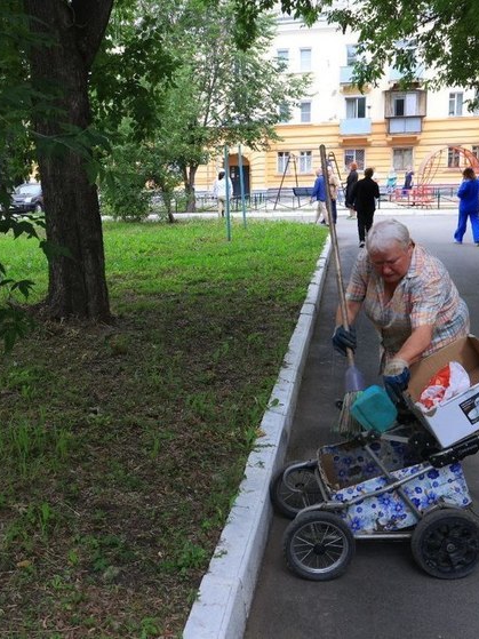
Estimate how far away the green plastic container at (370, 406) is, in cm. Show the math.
Edge pixels: (361, 390), (386, 431)
True size ≈ 22.7 cm
Size in the image = √((386 − 361)² + (431 − 390)²) = 48 px
Focal length ≈ 680 px
Depth = focal length × true size ÷ size in the image = 680 × 22.7 ÷ 48 = 321.6 cm
